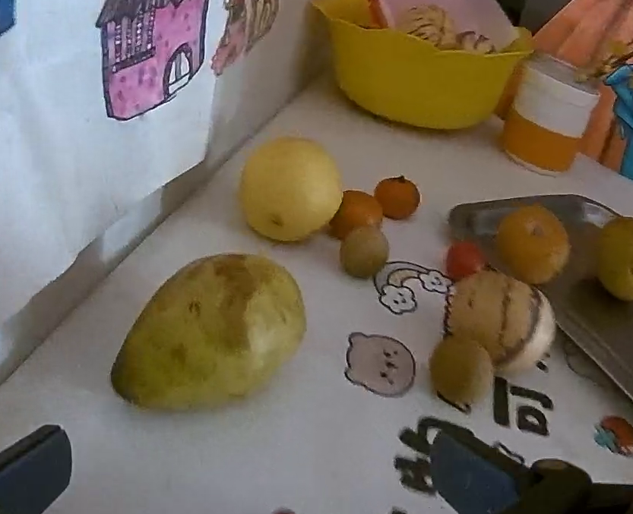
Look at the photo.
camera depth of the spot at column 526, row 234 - 320 mm
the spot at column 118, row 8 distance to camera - 182 mm
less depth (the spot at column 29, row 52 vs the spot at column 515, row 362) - The spot at column 29, row 52
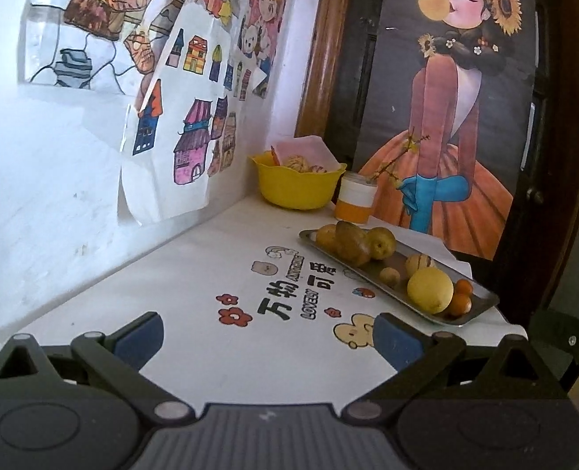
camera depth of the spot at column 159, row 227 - 384 mm
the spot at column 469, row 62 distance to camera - 860 mm
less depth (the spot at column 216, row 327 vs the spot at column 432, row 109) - The spot at column 216, row 327
